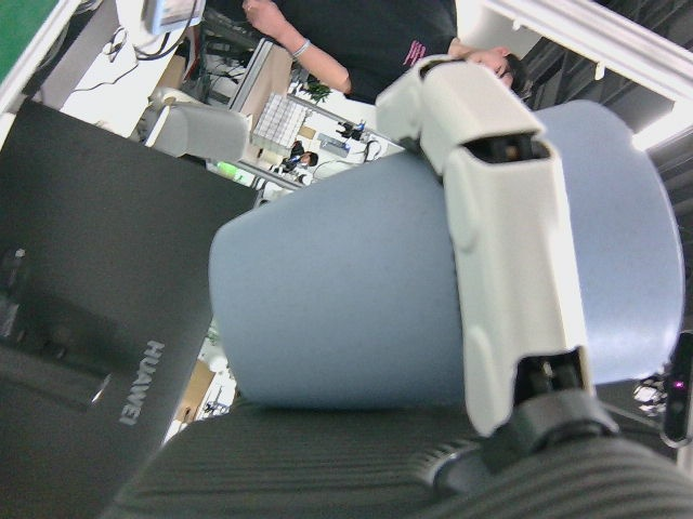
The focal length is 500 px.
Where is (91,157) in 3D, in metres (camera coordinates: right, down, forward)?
(-0.317, -0.131, 0.619)

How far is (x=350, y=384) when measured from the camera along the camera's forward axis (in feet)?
0.364

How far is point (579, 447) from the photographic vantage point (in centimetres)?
6.6

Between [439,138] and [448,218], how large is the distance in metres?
0.017

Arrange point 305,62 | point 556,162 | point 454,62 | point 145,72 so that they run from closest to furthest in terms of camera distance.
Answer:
point 556,162, point 454,62, point 145,72, point 305,62

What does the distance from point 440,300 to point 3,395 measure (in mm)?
716

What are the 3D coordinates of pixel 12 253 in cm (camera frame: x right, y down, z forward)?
(-42.1, -1.2, 62.8)

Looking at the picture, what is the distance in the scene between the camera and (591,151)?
10.9 cm

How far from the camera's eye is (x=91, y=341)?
0.626 meters

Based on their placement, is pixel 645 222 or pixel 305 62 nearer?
pixel 645 222

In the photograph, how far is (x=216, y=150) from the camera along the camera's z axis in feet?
6.932

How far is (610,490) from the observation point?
0.061 meters

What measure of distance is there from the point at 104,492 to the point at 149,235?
336 mm

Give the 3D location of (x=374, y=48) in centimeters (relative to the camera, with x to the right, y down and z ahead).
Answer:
(9.3, -76.4, 178.0)

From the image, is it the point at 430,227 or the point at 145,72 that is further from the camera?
the point at 145,72

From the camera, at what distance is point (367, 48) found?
1778 mm

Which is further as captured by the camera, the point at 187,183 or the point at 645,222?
the point at 187,183

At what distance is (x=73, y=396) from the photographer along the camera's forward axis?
55.6 cm

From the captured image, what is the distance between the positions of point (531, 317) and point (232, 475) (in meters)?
0.054

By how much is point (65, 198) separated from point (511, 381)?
0.669 meters

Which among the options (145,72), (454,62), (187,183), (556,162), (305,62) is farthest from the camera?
(305,62)

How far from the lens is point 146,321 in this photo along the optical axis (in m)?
0.624

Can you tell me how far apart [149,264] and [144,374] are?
139mm
